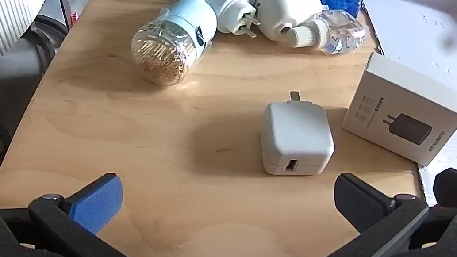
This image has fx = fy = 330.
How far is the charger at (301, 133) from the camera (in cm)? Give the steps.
Physical size ~ 4.3 cm
Endpoints: (261, 133), (331, 133)
Apparent size = 331 - 261 = 70 px
Distance = focal length * physical size / apparent size = 330 * 4.3 / 70 = 20.3 cm
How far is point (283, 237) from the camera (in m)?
0.17
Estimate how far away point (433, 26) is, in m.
0.35
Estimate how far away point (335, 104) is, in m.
0.25
